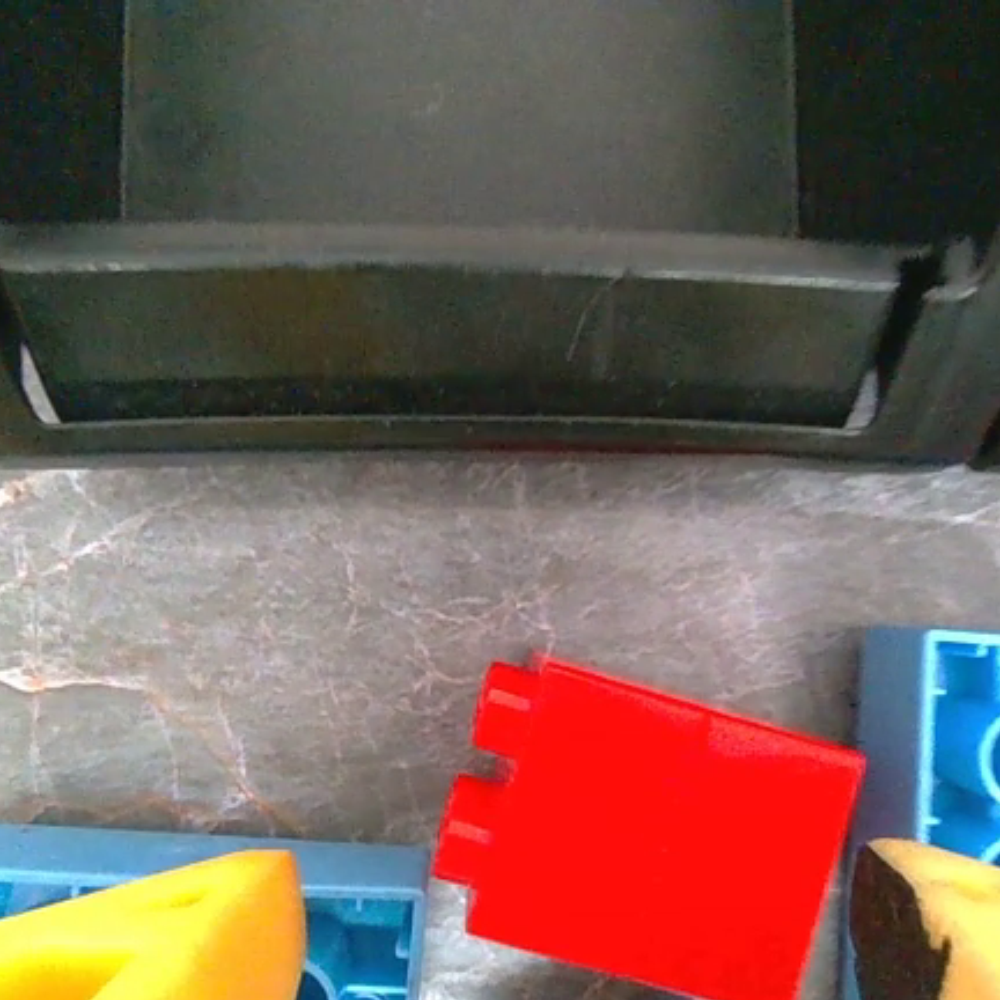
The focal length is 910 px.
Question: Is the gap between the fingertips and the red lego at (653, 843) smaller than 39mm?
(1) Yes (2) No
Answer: (1) Yes

